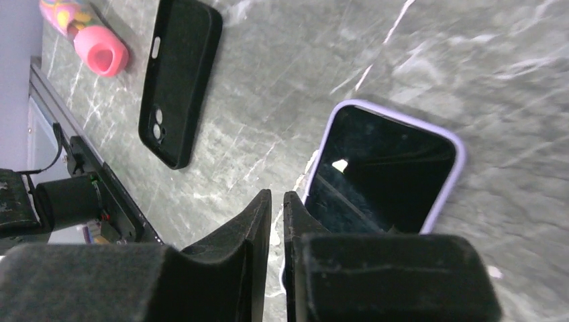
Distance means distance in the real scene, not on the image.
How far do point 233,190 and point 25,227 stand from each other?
0.789 ft

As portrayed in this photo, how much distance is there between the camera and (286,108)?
207 millimetres

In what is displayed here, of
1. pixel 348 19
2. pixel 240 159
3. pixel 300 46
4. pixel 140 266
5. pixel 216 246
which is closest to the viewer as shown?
pixel 140 266

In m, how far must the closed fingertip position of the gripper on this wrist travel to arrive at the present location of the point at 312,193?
0.046

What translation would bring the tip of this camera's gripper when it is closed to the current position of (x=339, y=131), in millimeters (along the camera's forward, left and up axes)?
(24, -35, 36)

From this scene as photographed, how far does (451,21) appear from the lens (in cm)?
14.3

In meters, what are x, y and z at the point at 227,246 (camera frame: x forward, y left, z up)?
(0.075, 0.016, -0.022)

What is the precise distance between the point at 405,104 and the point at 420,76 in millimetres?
17

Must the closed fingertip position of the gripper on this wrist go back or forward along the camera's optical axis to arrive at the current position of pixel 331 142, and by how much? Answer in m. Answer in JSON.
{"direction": "forward", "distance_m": 0.028}

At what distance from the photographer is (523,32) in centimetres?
12.8

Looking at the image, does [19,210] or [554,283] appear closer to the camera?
[554,283]

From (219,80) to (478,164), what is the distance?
0.194 metres

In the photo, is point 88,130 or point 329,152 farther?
point 88,130

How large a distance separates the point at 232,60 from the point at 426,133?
15.6 centimetres

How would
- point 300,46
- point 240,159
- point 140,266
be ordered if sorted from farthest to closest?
point 240,159 > point 300,46 > point 140,266

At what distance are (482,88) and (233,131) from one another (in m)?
0.172

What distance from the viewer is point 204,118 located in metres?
0.260

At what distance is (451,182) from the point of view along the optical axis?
0.142 metres

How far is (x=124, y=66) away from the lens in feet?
1.049

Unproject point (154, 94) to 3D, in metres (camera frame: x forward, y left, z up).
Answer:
(0.293, 0.137, 0.065)

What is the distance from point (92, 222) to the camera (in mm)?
415

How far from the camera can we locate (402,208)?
0.519 feet

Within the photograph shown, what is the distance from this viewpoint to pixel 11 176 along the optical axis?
0.319 metres

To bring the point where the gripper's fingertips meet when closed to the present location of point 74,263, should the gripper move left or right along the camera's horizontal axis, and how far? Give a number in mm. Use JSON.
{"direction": "left", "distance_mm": 19}

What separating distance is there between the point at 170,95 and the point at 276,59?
0.419 feet

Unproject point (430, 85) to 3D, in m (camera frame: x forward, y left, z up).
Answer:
(0.152, -0.074, 0.039)

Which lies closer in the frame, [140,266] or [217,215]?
[140,266]
